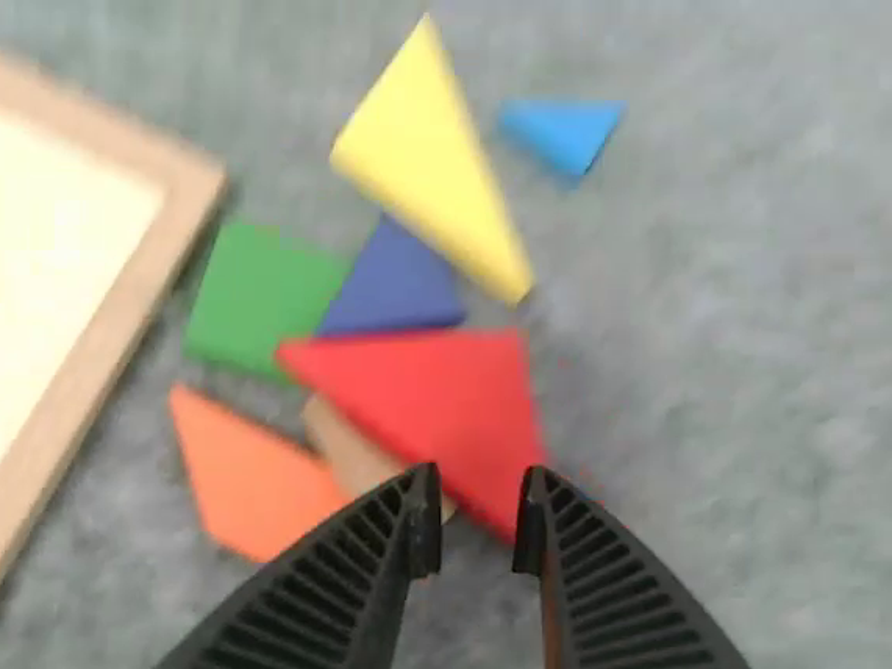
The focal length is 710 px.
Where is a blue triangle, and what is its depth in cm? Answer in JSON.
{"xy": [563, 130], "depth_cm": 23.6}
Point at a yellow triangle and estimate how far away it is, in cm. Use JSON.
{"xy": [435, 166], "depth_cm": 21.1}
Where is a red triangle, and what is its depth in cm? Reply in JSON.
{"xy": [441, 400], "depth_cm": 18.8}
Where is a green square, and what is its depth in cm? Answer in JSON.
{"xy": [261, 297], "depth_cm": 18.5}
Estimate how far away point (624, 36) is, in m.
0.274
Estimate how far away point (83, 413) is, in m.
0.163
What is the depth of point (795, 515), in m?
0.227
